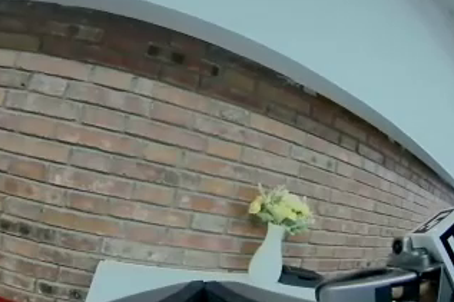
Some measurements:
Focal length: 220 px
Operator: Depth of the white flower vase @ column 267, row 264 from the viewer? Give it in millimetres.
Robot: 628 mm
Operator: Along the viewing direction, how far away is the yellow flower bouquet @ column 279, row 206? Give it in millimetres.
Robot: 627 mm
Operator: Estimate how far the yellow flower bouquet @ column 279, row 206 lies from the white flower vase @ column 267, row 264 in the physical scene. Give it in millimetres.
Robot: 183 mm
